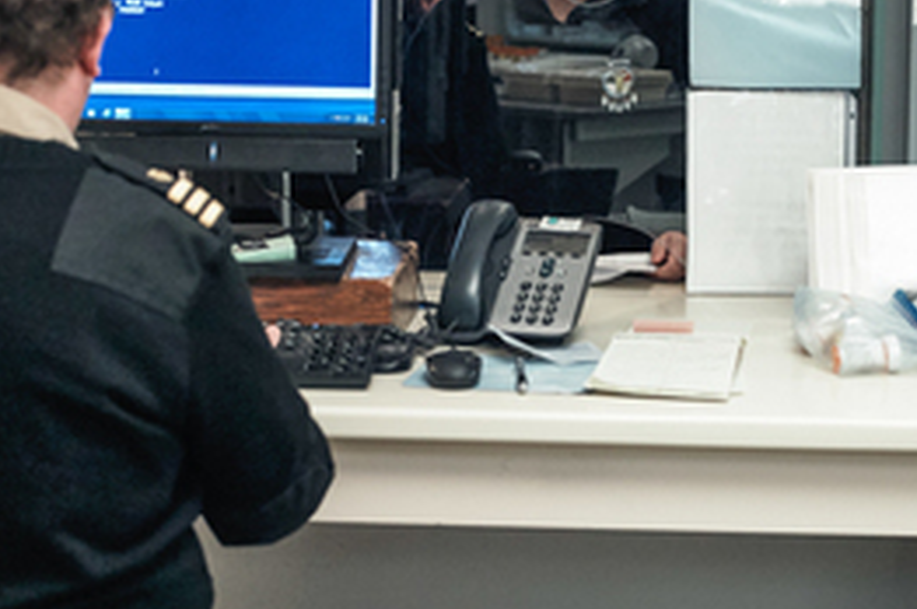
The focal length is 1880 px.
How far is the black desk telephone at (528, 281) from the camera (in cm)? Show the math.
Opposite edges: (446, 270), (595, 270)
Actual span across the line of sight ≈ 17.4 cm
Span in pixels = 595 − 446 = 149 px
Distance from the camera = focal length × actual span ÷ span in pixels = 1880 × 17.4 ÷ 149 = 219.5 cm
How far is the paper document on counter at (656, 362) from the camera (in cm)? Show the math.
Opposite edges: (596, 364), (738, 370)
Actual span across the line of sight ≈ 15.0 cm
Span in pixels = √((738 − 596)² + (370 − 364)²) = 142 px
Distance from the camera = focal length × actual span ÷ span in pixels = 1880 × 15.0 ÷ 142 = 198.6 cm
